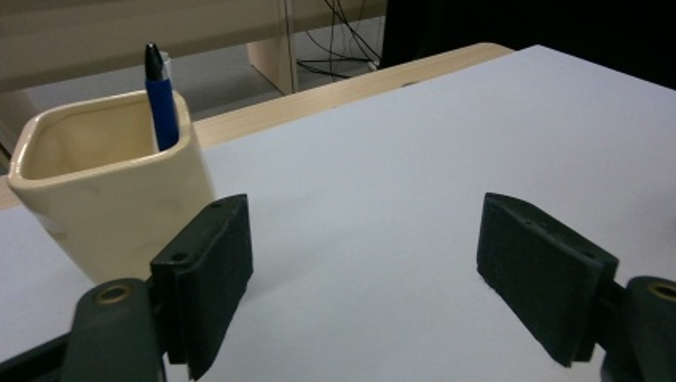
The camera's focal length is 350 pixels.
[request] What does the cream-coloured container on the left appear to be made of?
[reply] It appears to be made of glazed ceramic.
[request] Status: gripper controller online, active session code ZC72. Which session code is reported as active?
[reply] The active session code is ZC72.
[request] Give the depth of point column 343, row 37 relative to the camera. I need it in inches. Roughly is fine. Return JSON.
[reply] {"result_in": 77}
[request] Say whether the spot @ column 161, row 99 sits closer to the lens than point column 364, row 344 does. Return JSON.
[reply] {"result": true}
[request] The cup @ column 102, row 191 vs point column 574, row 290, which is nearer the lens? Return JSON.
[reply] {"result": "point column 574, row 290"}
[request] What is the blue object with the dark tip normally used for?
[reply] It is normally used for writing.
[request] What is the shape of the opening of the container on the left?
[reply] The opening is roughly square with rounded corners.
